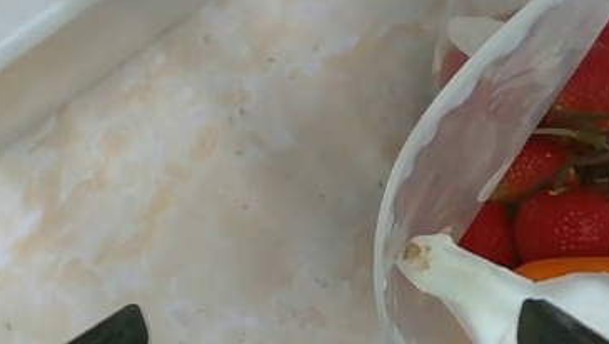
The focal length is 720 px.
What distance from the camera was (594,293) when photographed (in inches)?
7.88

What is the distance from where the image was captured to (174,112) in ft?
1.124

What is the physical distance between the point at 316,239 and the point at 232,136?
6.2 centimetres

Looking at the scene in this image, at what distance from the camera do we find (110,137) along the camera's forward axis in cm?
33.9

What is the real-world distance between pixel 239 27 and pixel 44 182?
0.380ft

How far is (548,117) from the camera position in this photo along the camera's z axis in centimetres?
27.3

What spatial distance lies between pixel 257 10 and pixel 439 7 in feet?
0.293

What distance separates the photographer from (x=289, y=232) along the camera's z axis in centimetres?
33.6

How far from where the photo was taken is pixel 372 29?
1.167ft

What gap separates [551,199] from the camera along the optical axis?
0.257 m

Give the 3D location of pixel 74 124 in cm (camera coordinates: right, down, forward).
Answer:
(-10.5, -2.1, 33.9)

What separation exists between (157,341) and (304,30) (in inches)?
6.35

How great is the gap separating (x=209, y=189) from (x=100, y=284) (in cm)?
6.5

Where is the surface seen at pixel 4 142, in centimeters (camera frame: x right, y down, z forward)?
(-13.2, -1.2, 32.5)

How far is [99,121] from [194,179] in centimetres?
5.1

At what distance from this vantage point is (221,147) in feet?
1.119

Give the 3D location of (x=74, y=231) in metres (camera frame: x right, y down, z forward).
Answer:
(-0.104, 0.027, 0.330)

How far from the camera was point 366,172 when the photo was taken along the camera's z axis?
34.3cm
